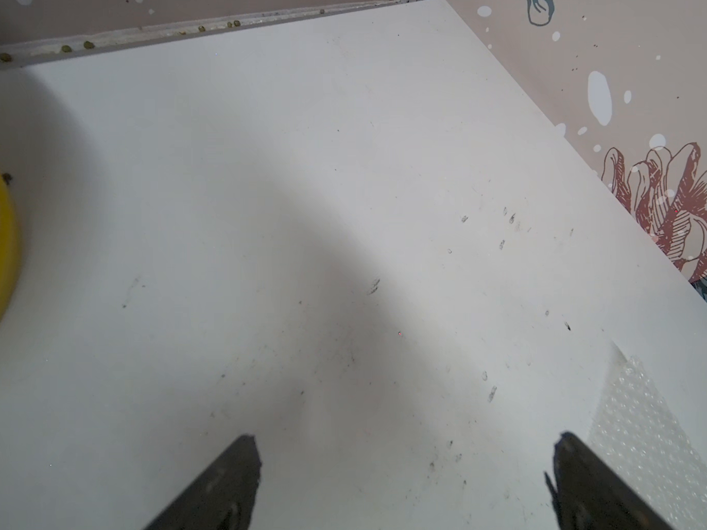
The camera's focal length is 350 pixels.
[request] Along the line the hand is pointing, how far ahead of the fingertips does the bubble wrap at x=640, y=440 lie? Reply in plain English.
[reply] Roughly 11.9 centimetres ahead of the tips.
[request] Q: lateral offset of the bubble wrap at x=640, y=440 from the end effector's fingertips. Reply in plain English.
[reply] Best guess: 18.7 centimetres to the right.
